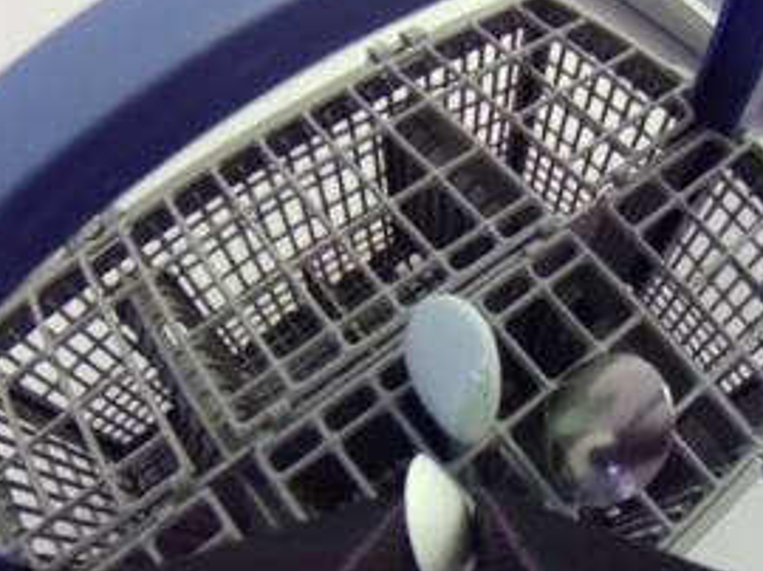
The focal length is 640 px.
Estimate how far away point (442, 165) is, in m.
0.16
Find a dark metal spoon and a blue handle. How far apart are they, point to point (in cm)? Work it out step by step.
Dark metal spoon: at (608, 416), depth ≈ 11.6 cm
Blue handle: at (142, 43), depth ≈ 4.2 cm
Difference in the image plane ≈ 6.6 cm
Depth difference = 11.6 − 4.2 = 7.4 cm
Distance = √(difference in the image plane² + depth difference²) = √(6.6² + 7.4²) = 9.9 cm
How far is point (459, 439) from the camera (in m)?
0.12
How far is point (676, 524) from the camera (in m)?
0.12
